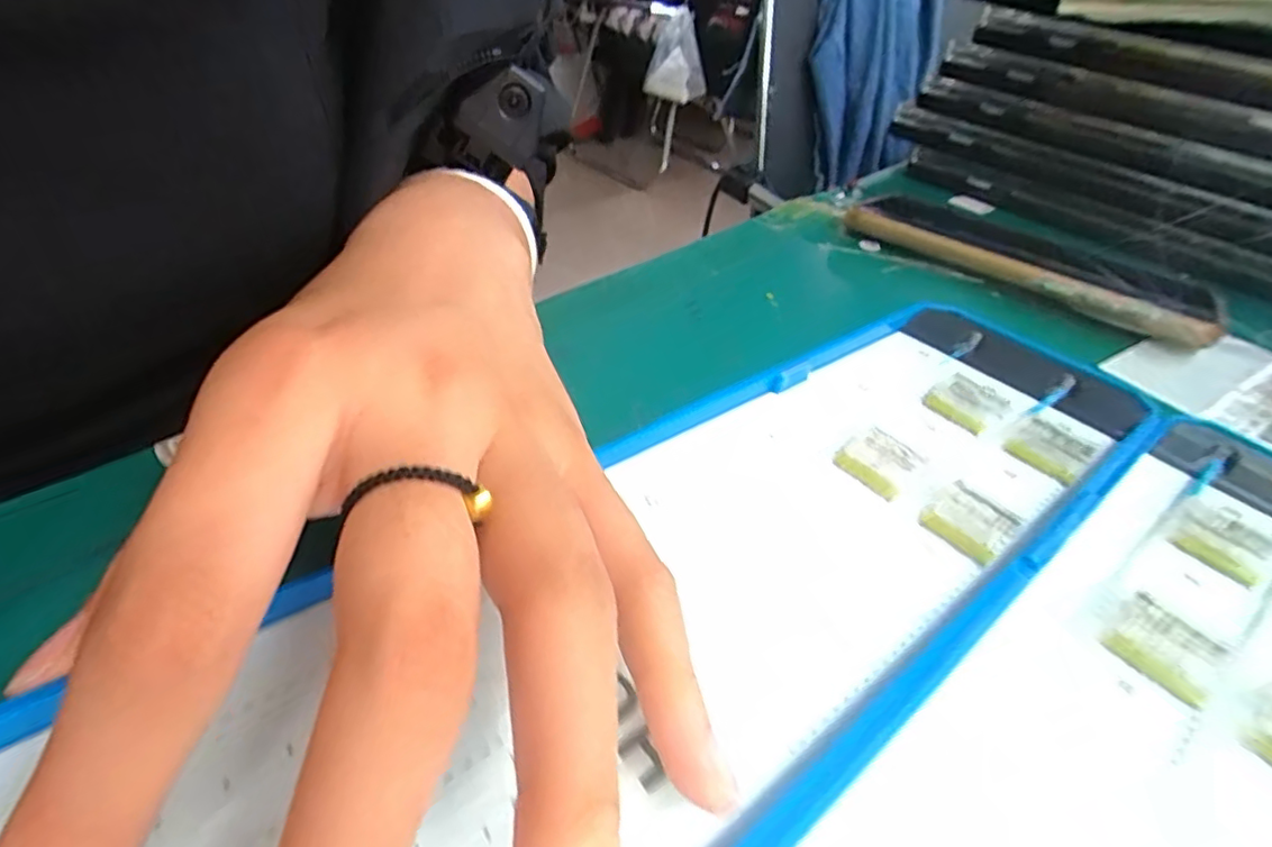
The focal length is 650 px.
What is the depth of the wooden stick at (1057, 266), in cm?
31.7
